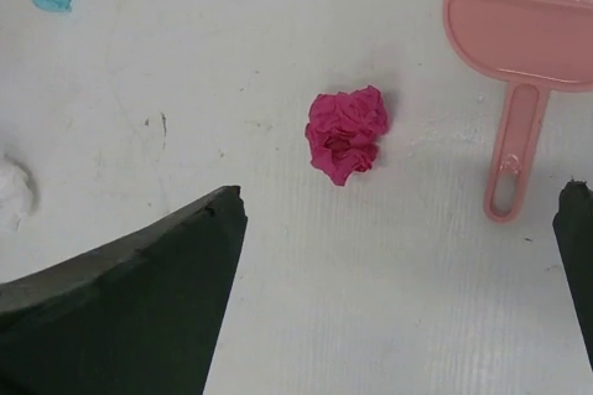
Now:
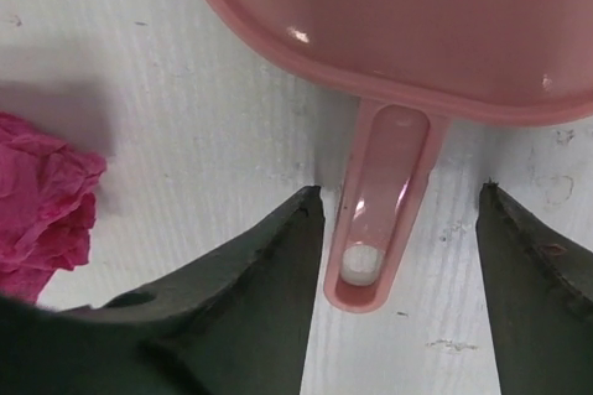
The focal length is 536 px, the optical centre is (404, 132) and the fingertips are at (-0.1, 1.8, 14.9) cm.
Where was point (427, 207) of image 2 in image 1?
[542, 146]
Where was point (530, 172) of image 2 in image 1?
out of view
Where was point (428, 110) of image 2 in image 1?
[538, 85]
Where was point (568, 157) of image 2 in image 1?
out of view
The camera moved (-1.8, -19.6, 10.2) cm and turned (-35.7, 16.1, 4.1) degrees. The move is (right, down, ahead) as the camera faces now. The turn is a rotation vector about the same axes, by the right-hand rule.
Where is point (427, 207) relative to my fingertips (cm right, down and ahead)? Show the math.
Match in image 1: (542, 146)
Lens distortion: small
Corrected for the turn = (542, 146) rotated by (35.7, -16.1, -4.1) degrees = (382, -235)
Parallax in y = -235 - 207 = -442 px
Pixels from centre = -235 - 132 = -367 px
Depth = (focal length × move down - pixels from centre × move ahead) / parallax = (536 × (-19.6) - (-367) × 10.2) / (-442) = (-10505.6 - (-3743.4)) / (-442) = -6762.2 / (-442) = 15.3 cm
Right of the camera = (x - centre x) × depth / focal length = (427 - 404) × 15.3 / 536 = 0.7 cm
Down from the camera = (y - centre y) × depth / focal length = (207 - 132) × 15.3 / 536 = 2.1 cm
From the fingertips = (right, down, depth) - fingertips = (0.7, 2.1, 15.3) - (-0.1, 1.8, 14.9) = (0.8, 0.3, 0.4) cm
Between the fingers? yes
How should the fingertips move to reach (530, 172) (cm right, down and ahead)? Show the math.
Match in image 1: out of view, so can't triangulate
Depth ≈ 14.9 cm
Right of the camera = (x - centre x) × depth / focal length = (530 - 404) × 14.9 / 536 = 3.5 cm
Down from the camera = (y - centre y) × depth / focal length = (172 - 132) × 14.9 / 536 = 1.1 cm
From the fingertips = (right, down, depth) - fingertips = (3.5, 1.1, 14.9) - (-0.1, 1.8, 14.9) = (3.6, -0.7, 0.0) cm
Between the fingers? maybe
